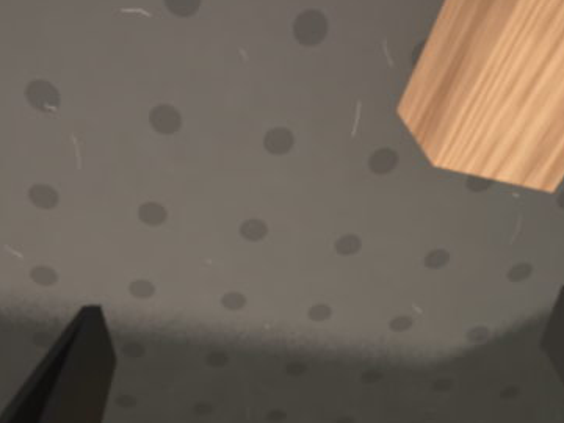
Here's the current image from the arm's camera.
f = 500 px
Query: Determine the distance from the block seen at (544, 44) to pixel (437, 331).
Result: 19.3 cm.
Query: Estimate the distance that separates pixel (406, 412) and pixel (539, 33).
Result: 27.6 cm.
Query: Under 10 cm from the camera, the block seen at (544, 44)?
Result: Nope.
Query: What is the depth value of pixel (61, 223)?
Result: 24.1 cm.
